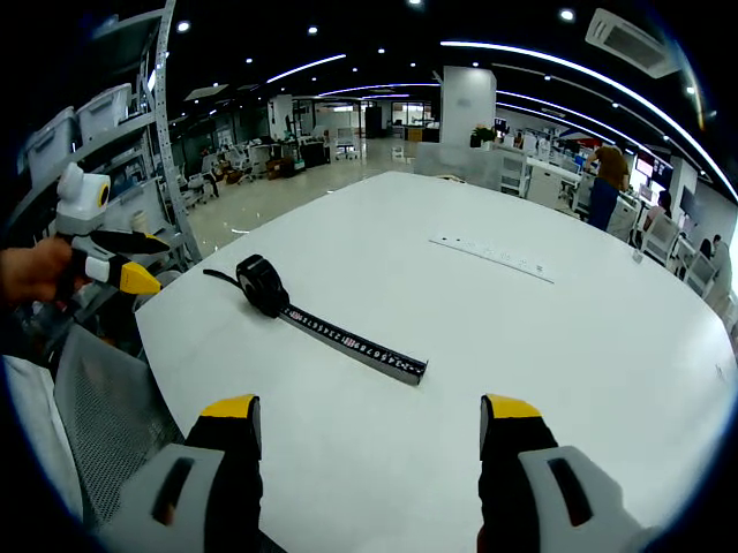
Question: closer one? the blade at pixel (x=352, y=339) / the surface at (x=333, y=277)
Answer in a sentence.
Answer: Of the blade at pixel (x=352, y=339) and the surface at (x=333, y=277), the camera is closer to the blade at pixel (x=352, y=339).

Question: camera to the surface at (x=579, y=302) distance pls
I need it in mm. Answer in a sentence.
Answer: Seen from the camera, the surface at (x=579, y=302) lies at a depth of 359 millimetres.

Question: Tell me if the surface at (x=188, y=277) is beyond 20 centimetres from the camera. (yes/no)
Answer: Yes.

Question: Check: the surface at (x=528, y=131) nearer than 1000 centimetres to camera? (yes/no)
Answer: Yes.

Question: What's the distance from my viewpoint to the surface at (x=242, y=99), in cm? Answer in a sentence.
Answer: Relative to the camera, the surface at (x=242, y=99) sits at a depth of 423.7 centimetres.

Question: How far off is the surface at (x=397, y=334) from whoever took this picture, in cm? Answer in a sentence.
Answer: The surface at (x=397, y=334) has a depth from the camera of 32.8 centimetres.

